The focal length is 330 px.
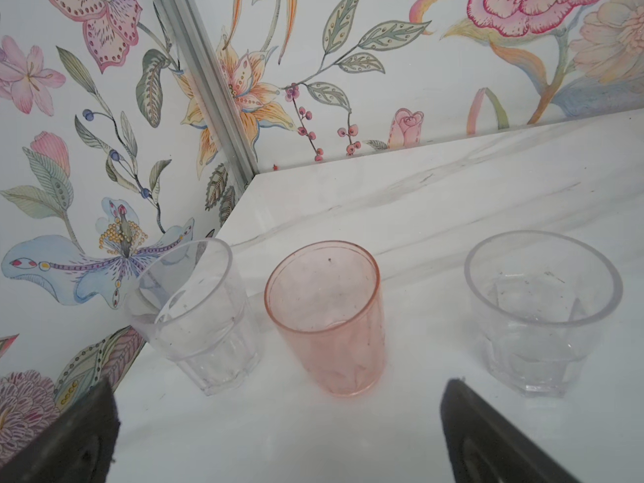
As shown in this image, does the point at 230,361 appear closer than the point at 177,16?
Yes

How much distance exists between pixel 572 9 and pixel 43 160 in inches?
23.38

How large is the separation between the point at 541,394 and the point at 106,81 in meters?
0.470

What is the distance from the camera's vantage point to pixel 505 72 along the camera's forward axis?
45.0 cm

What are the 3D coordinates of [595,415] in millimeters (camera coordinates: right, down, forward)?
(143, 85, 206)

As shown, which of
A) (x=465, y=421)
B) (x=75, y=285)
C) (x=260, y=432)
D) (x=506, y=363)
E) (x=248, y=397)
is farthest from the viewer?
(x=75, y=285)

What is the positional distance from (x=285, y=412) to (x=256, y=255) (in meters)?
0.179

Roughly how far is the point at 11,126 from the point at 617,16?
63.9 centimetres

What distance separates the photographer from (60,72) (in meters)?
0.296

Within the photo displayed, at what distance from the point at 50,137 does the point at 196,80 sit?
253 millimetres

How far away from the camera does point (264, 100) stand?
1.721 ft

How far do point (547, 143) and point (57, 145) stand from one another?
0.524 meters

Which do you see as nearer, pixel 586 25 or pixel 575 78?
pixel 586 25

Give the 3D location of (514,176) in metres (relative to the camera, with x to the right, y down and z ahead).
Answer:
(0.198, -0.065, 0.373)

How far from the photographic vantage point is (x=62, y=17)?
0.296 meters

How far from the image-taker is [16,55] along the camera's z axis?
0.258 meters

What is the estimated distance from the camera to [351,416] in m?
0.231

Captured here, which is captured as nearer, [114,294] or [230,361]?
[230,361]

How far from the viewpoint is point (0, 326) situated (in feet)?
0.826

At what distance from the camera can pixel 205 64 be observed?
476 mm

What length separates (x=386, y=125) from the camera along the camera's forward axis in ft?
1.697

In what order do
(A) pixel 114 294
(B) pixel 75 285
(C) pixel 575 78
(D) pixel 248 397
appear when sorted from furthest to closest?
(C) pixel 575 78 → (A) pixel 114 294 → (B) pixel 75 285 → (D) pixel 248 397

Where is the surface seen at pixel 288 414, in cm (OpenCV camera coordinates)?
(-2.6, 11.1, 24.0)
